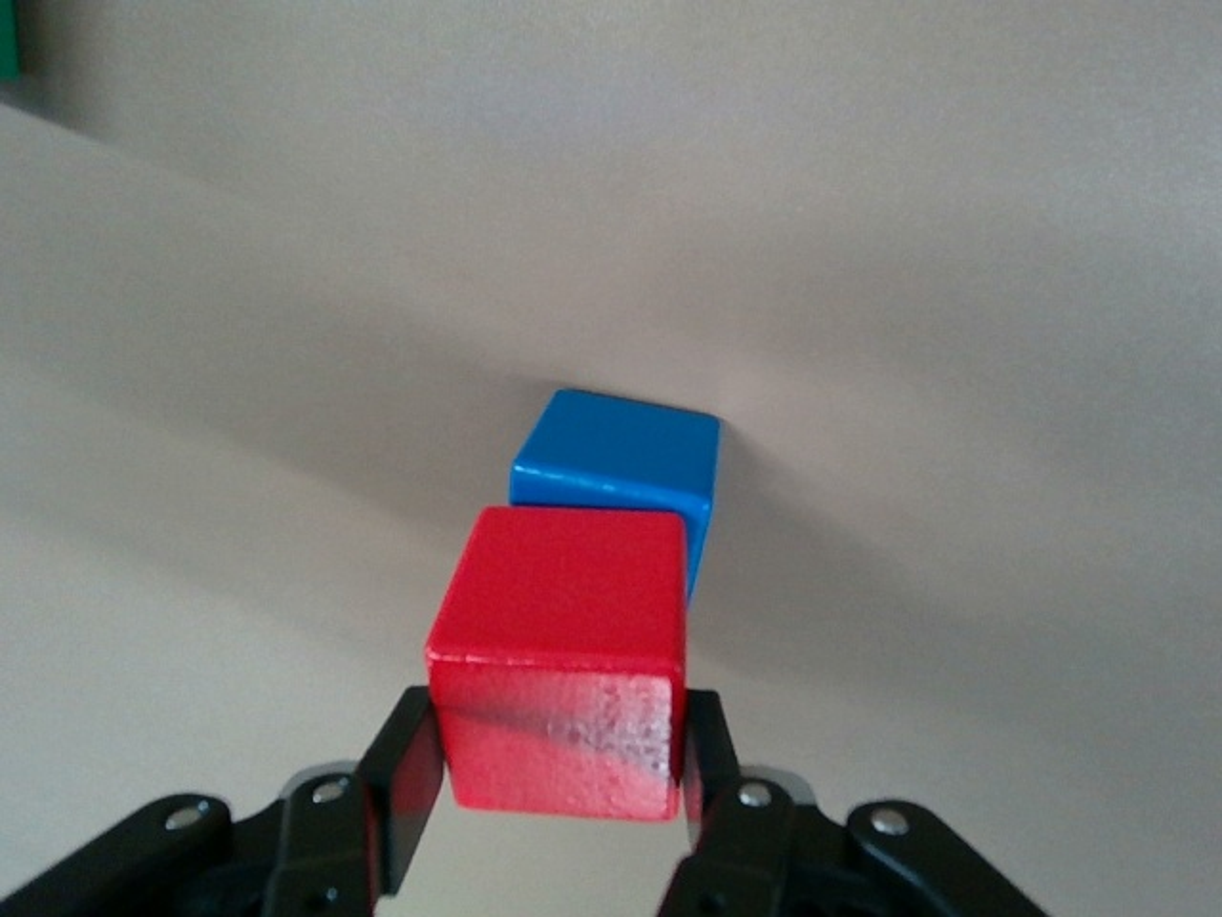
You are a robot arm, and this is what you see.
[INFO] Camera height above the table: 0.197 m
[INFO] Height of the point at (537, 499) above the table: 0.050 m
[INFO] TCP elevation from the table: 0.082 m
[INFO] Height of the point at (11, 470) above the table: 0.000 m
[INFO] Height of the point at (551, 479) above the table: 0.049 m
